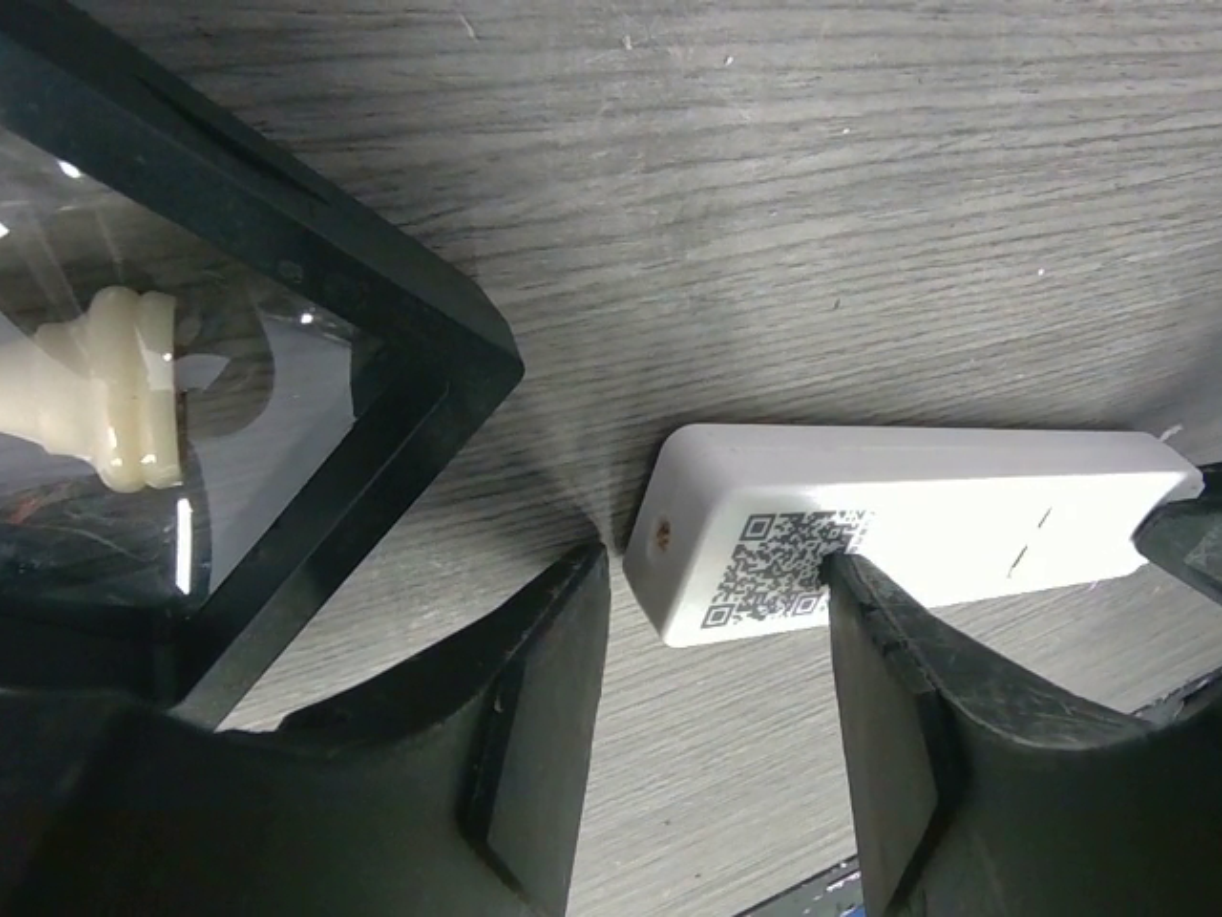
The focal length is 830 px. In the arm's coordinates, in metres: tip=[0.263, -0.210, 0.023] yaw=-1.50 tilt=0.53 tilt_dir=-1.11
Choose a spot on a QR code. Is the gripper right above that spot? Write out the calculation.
QR code: pixel (779, 562)
Where the gripper would land: (711, 562)
Error right in the image ≈ 0.007 m
Error up in the image ≈ 0.005 m
Image right, in the arm's axes = (cos(yaw), sin(yaw)) = (cos(-1.50), sin(-1.50)) = (0.071, -0.997)
Image up, in the arm's axes = (-sin(yaw), cos(yaw)) = (0.997, 0.071)
Move = error right * image right + error up * image up = 0.007 * (0.071, -0.997) + 0.005 * (0.997, 0.071) = (0.005, -0.007) m
Goal = tip + move = (0.263, -0.210) + (0.005, -0.007) = (0.268, -0.217) m
Length of the move = sqrt(0.005^2 + (-0.007)^2) = 0.009 m
Lined up (within 0.02 m)? 0.009 < 0.02, so yes
